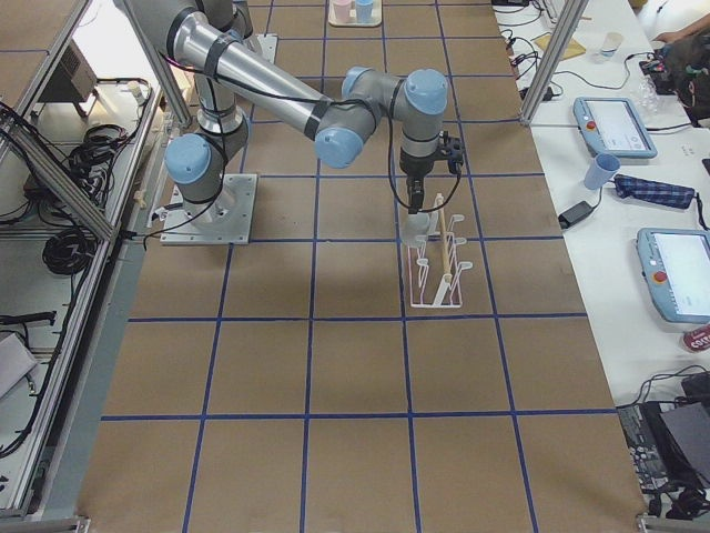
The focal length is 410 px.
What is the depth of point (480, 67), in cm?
156.0
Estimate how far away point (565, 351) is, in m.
1.010
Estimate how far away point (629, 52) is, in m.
1.722
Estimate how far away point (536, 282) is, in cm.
110.5
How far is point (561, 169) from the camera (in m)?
1.401
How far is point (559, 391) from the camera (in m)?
0.966
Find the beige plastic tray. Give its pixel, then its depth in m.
(376, 20), 1.699 m
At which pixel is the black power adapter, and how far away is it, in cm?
(571, 215), 127.9 cm
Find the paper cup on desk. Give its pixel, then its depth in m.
(611, 43), 1.673 m
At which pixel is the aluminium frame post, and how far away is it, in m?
(567, 21), 1.103 m
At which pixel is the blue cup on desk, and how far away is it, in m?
(604, 166), 1.301 m
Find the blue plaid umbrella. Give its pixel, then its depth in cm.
(625, 185), 133.2 cm
